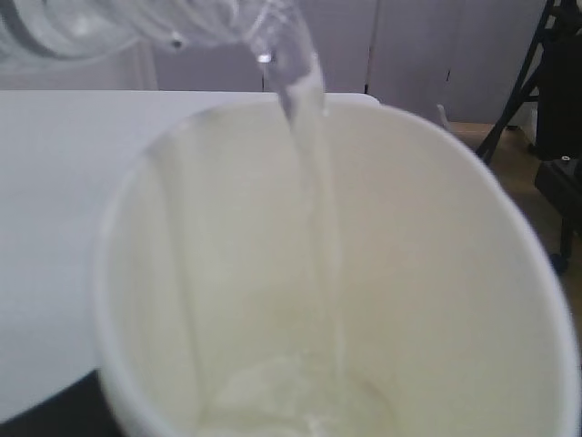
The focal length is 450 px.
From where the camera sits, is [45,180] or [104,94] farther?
[104,94]

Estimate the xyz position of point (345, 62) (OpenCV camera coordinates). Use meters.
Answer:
(0.186, -0.487, 1.549)

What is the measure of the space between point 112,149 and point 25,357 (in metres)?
0.26

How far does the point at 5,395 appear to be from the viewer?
0.25 meters

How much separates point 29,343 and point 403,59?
1.55 metres

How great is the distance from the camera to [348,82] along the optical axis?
1.59 metres

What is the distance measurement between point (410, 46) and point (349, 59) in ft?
0.74

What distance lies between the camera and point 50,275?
327mm

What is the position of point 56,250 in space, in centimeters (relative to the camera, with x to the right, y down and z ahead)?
(-18.1, 3.6, 34.8)

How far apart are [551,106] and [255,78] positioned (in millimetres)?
909

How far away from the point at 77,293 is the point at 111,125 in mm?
265

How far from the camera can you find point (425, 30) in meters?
1.55

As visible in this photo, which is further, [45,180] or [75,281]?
[45,180]

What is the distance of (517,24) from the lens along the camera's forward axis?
5.224ft

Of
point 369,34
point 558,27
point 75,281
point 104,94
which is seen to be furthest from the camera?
point 369,34

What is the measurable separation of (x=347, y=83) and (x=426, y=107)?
36.2cm

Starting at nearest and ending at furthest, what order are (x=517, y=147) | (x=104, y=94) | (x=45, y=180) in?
(x=45, y=180), (x=104, y=94), (x=517, y=147)

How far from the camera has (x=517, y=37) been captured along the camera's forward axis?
1.62 meters

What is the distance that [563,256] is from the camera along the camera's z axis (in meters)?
1.33

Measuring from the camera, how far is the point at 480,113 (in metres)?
1.79

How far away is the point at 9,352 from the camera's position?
27.4cm

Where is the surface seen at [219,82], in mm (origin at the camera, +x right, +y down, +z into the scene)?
(-245, -415, 1535)

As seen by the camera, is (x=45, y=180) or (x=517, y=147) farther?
(x=517, y=147)
